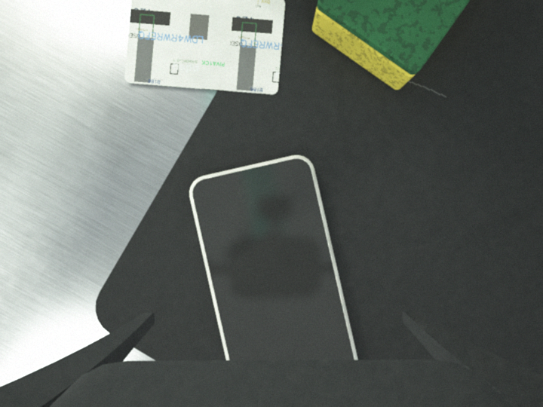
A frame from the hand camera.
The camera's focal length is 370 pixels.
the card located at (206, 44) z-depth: 20.4 centimetres
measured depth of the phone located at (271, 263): 19.6 centimetres
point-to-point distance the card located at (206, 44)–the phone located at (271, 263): 12.7 centimetres
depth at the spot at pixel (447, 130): 20.4 centimetres
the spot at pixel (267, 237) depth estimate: 19.6 centimetres
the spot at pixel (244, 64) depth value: 20.4 centimetres
